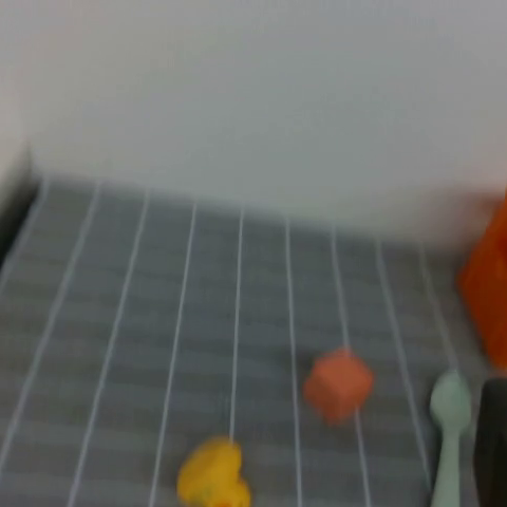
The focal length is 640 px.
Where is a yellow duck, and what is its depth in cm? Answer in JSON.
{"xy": [211, 481], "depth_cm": 40.2}
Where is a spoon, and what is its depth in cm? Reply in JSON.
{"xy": [450, 396], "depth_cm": 56.0}
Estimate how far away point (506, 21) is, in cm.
57.9
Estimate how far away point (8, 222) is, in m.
0.643
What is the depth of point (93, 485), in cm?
42.5
